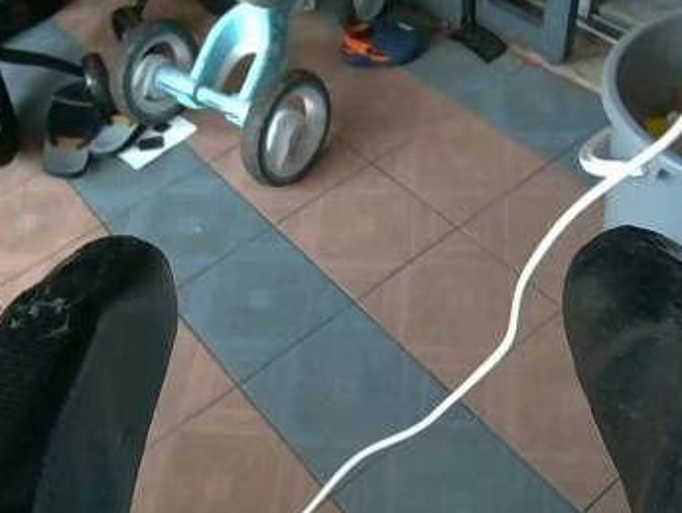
> What is the distance between the camera and point (188, 62), in mm? Roughly is fine. Number only.
1293
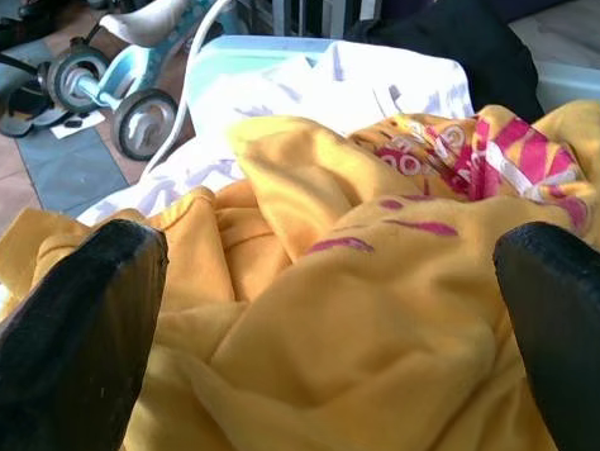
> What is the distance between the camera and point (34, 126), in mm? Roughly is fine. Number only.
1267
